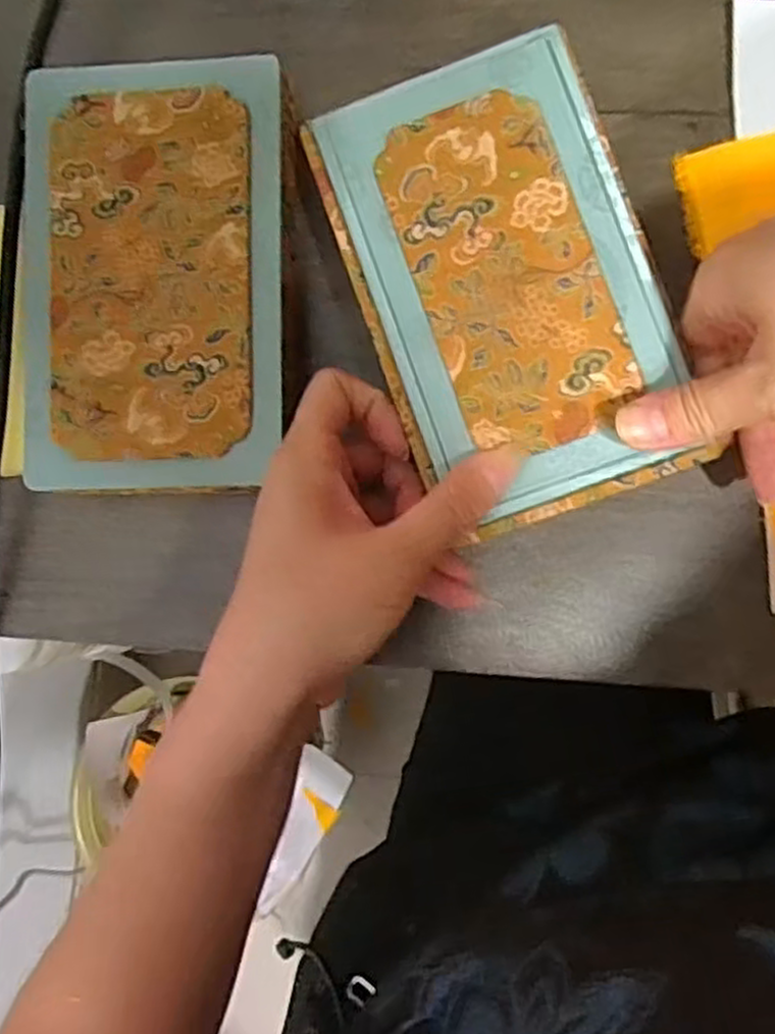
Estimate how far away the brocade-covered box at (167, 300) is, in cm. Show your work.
Edge pixels: (154, 61), (151, 490)
True size ~ 18.7 cm
Size in the image = sqrt((154 - 151)**2 + (490 - 61)**2) = 429 px
Focal length ~ 770 px
Depth = focal length * true size / size in the image = 770 * 18.7 / 429 = 33.6 cm
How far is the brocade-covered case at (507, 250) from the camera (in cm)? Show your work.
Edge pixels: (428, 71), (586, 503)
True size ~ 17.4 cm
Size in the image = sqrt((586 - 428)**2 + (503 - 71)**2) = 460 px
Depth = focal length * true size / size in the image = 770 * 17.4 / 460 = 29.1 cm
